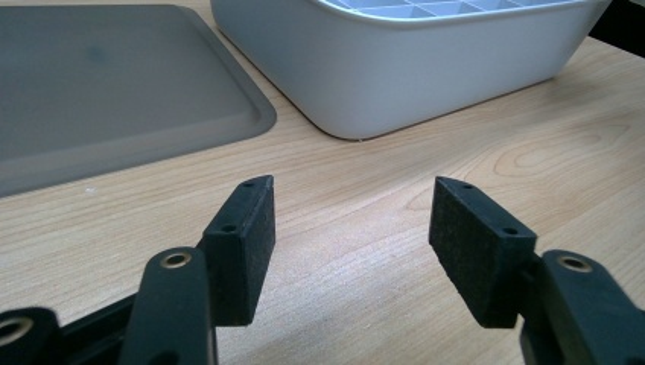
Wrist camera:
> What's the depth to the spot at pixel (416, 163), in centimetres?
20.4 cm.
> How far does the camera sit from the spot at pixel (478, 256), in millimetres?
It's roughly 75 mm from the lens.
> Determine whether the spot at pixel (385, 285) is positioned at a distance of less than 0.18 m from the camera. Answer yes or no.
Yes.
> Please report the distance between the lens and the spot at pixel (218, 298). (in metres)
Looks like 0.073 m.
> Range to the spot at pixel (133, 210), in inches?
The camera is 5.9 in from the spot at pixel (133, 210).
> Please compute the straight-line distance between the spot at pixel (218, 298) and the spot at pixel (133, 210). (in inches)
approx 4.0 in
